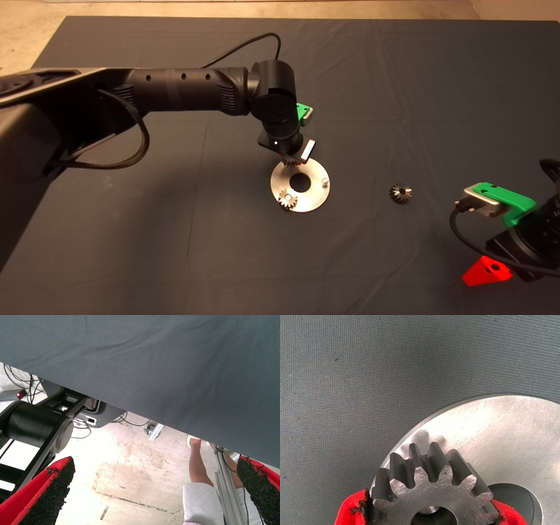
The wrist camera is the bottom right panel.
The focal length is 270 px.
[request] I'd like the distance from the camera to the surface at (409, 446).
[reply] 11.2 centimetres
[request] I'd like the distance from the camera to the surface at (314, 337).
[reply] 10.9 centimetres
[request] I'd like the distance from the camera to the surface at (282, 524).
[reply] 12.2 centimetres
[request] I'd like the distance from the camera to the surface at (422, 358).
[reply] 11.8 centimetres
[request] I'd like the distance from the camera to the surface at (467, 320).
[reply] 11.8 centimetres
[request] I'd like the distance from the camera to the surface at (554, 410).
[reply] 12.5 centimetres
